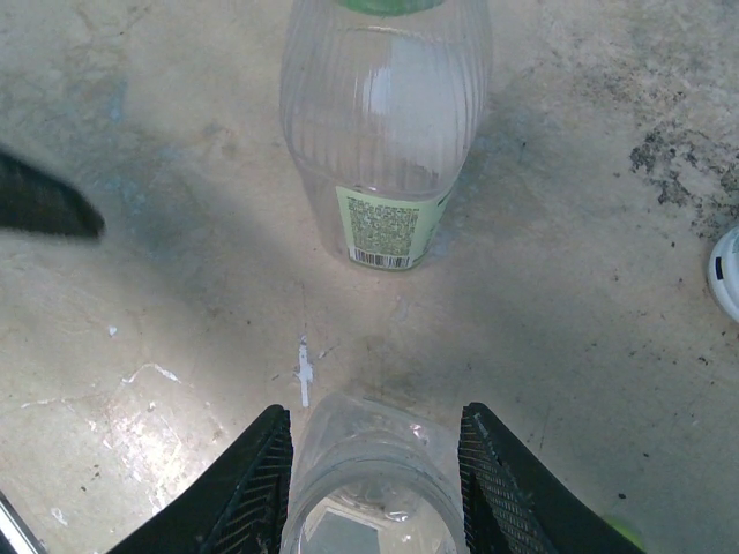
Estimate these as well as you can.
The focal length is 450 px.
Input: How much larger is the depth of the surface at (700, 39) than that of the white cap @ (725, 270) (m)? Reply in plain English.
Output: The range offset of the surface at (700, 39) beyond the white cap @ (725, 270) is 0.060 m.
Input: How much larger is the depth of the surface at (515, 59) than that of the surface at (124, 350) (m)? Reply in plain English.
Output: The range offset of the surface at (515, 59) beyond the surface at (124, 350) is 0.046 m.
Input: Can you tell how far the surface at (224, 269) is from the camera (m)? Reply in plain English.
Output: From the viewpoint of this photo, the surface at (224, 269) is 0.259 m away.
